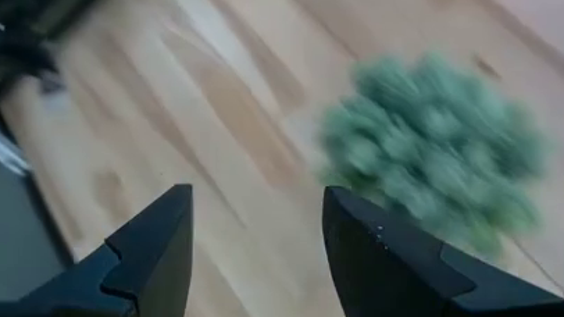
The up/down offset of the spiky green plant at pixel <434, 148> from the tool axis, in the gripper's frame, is 0.047 metres down.
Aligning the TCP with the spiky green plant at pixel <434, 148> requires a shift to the right.
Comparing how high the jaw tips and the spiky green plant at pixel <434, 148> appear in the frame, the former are lower.
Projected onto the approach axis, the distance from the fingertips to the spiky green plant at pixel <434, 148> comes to 0.156 metres.
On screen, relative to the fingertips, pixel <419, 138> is higher.
